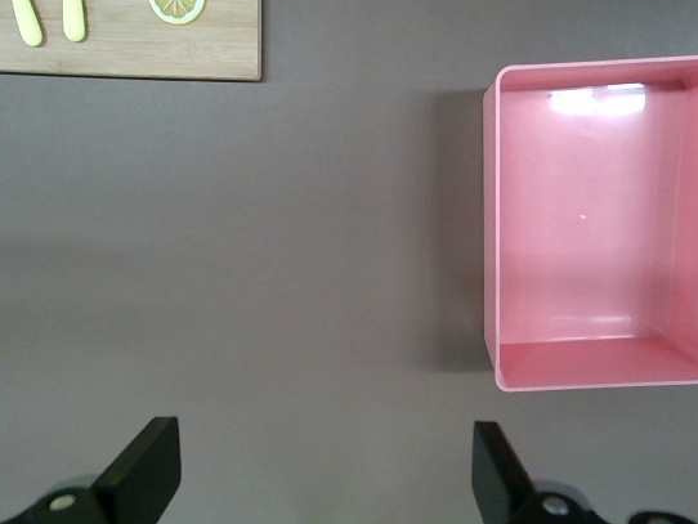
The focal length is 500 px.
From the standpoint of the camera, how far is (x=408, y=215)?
57.1cm

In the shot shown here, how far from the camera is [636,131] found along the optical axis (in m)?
0.533

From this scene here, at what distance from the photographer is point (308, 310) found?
606 millimetres

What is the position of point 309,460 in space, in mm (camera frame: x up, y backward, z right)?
(-257, -652, -51)

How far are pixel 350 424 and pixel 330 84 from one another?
412mm

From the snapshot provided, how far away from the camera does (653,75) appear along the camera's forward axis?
1.586ft

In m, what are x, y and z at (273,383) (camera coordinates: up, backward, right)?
(-0.151, -0.630, -0.094)

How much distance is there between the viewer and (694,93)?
50.9 centimetres

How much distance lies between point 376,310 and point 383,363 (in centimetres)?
6.8

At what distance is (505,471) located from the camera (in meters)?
0.119

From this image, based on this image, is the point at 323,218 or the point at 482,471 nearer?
the point at 482,471

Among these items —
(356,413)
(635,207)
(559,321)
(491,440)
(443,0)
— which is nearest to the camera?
(491,440)

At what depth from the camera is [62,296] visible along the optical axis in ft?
2.045

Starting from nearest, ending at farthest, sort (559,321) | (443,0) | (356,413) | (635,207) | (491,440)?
(491,440) < (443,0) < (635,207) < (559,321) < (356,413)

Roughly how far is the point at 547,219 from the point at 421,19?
0.262 metres

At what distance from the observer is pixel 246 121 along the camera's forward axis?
1.835 feet

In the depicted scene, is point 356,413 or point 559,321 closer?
point 559,321

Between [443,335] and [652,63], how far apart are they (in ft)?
1.160

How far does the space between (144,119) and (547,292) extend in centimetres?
50.8

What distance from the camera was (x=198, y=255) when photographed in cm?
59.9

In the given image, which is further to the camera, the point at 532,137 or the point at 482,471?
the point at 532,137

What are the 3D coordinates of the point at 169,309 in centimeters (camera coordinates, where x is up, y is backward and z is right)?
(-5.8, -61.7, -22.0)

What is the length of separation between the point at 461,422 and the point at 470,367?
7.6cm
